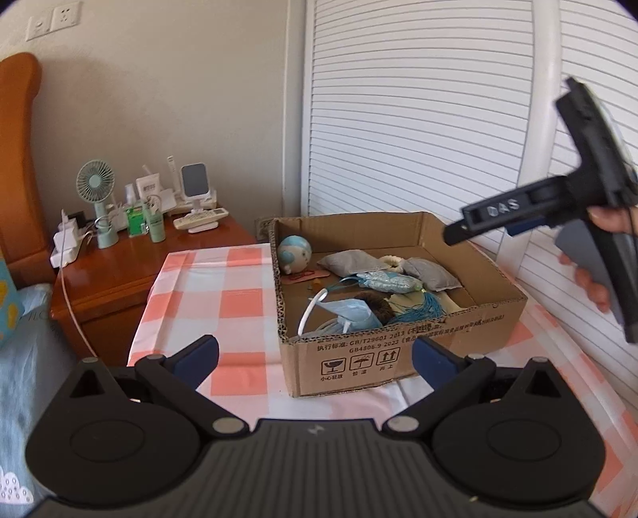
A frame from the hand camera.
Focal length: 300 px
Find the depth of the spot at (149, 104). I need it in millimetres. 665 millimetres
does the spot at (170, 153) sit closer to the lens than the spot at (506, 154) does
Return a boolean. False
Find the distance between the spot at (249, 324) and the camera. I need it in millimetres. 337 millimetres
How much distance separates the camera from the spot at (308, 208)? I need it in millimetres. 1080 millimetres
